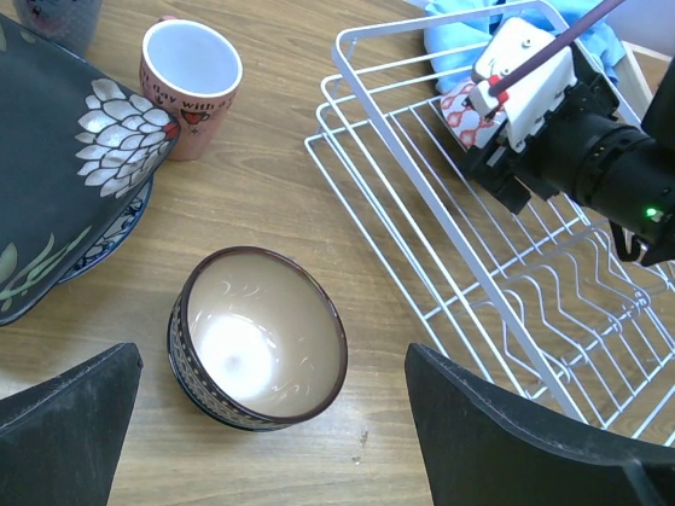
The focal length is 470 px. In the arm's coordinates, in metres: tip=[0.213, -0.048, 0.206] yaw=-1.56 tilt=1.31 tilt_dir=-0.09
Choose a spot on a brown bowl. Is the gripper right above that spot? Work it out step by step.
Brown bowl: at (257, 344)
Where the gripper would land: (181, 434)
Error right in the picture ≈ 0.038 m
Error up in the picture ≈ 0.054 m
Picture right, in the arm's axes = (cos(yaw), sin(yaw)) = (cos(-1.56), sin(-1.56)) = (0.011, -1.000)
Picture up, in the arm's axes = (-sin(yaw), cos(yaw)) = (1.000, 0.011)
Move = error right × picture right + error up × picture up = 0.038 × (0.011, -1.000) + 0.054 × (1.000, 0.011) = (0.054, -0.037) m
Target = tip + move = (0.213, -0.048) + (0.054, -0.037) = (0.267, -0.085) m
Distance to move = √(0.054² + (-0.037)²) = 0.065 m
Lined up (within 0.02 m)? 0.065 ≥ 0.02, so no
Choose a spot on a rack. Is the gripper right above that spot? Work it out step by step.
Rack: at (525, 296)
Where the gripper would land: (181, 434)
Error right in the picture ≈ 0.332 m
Error up in the picture ≈ 0.149 m
Picture right, in the arm's axes = (cos(yaw), sin(yaw)) = (cos(-1.56), sin(-1.56)) = (0.011, -1.000)
Picture up, in the arm's axes = (-sin(yaw), cos(yaw)) = (1.000, 0.011)
Move = error right × picture right + error up × picture up = 0.332 × (0.011, -1.000) + 0.149 × (1.000, 0.011) = (0.153, -0.330) m
Target = tip + move = (0.213, -0.048) + (0.153, -0.330) = (0.366, -0.378) m
Distance to move = √(0.153² + (-0.330)²) = 0.364 m
Lined up (within 0.02 m)? 0.364 ≥ 0.02, so no
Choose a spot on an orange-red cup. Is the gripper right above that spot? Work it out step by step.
Orange-red cup: at (190, 65)
Where the gripper would land: (181, 434)
Error right in the picture ≈ -0.028 m
Error up in the picture ≈ 0.248 m
Picture right, in the arm's axes = (cos(yaw), sin(yaw)) = (cos(-1.56), sin(-1.56)) = (0.011, -1.000)
Picture up, in the arm's axes = (-sin(yaw), cos(yaw)) = (1.000, 0.011)
Move = error right × picture right + error up × picture up = -0.028 × (0.011, -1.000) + 0.248 × (1.000, 0.011) = (0.248, 0.031) m
Target = tip + move = (0.213, -0.048) + (0.248, 0.031) = (0.461, -0.017) m
Distance to move = √(0.248² + 0.031²) = 0.250 m
Lined up (within 0.02 m)? 0.250 ≥ 0.02, so no
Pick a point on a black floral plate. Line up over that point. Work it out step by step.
Black floral plate: at (29, 150)
Where the gripper would land: (181, 434)
Error right in the picture ≈ -0.118 m
Error up in the picture ≈ 0.161 m
Picture right, in the arm's axes = (cos(yaw), sin(yaw)) = (cos(-1.56), sin(-1.56)) = (0.011, -1.000)
Picture up, in the arm's axes = (-sin(yaw), cos(yaw)) = (1.000, 0.011)
Move = error right × picture right + error up × picture up = -0.118 × (0.011, -1.000) + 0.161 × (1.000, 0.011) = (0.160, 0.120) m
Target = tip + move = (0.213, -0.048) + (0.160, 0.120) = (0.373, 0.072) m
Distance to move = √(0.160² + 0.120²) = 0.200 m
Lined up to begin with (within 0.02 m)? 0.200 ≥ 0.02, so no
